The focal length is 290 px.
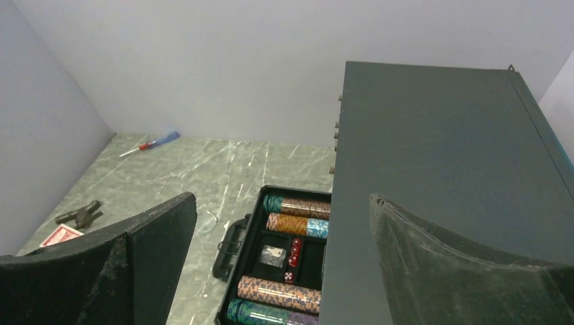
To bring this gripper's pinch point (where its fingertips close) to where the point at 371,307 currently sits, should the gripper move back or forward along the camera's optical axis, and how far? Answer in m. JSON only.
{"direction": "forward", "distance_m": 0.115}

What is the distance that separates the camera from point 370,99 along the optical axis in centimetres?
46.0

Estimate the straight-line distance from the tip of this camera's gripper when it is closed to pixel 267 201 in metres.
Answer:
0.55

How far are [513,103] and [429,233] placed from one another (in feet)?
1.53

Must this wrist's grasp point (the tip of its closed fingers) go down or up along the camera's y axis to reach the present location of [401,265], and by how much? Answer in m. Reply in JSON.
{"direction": "down", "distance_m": 0.018}

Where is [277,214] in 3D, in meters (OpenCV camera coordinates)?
(-0.033, 0.120, 0.663)

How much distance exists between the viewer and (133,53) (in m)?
0.74

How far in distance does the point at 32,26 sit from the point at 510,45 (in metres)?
1.09

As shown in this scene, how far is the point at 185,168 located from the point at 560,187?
0.80 meters

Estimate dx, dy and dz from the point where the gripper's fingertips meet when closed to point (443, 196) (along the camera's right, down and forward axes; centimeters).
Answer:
(18.0, 2.2, 18.9)

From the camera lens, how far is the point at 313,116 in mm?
776

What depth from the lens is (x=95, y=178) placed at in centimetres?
85.9

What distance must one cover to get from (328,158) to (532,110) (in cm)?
46.9

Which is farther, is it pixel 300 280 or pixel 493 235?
pixel 300 280

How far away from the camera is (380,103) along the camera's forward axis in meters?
0.45

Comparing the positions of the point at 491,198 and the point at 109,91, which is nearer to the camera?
the point at 491,198

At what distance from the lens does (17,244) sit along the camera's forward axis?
735mm

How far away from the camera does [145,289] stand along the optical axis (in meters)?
0.10

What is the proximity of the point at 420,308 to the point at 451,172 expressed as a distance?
12.49 inches

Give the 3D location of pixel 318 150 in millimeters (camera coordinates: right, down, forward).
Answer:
(74, -30, 837)

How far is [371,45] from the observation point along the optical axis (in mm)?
600

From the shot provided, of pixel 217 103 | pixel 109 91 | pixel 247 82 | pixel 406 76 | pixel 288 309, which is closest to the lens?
pixel 406 76

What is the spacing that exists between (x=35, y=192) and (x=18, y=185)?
46 millimetres

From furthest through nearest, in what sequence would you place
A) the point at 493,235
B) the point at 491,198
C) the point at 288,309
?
the point at 288,309 → the point at 491,198 → the point at 493,235

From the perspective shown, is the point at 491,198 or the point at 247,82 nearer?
the point at 491,198

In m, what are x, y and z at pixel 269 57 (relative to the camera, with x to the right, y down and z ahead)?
(-0.053, -0.236, 0.672)

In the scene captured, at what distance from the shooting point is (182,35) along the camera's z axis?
2.214 ft
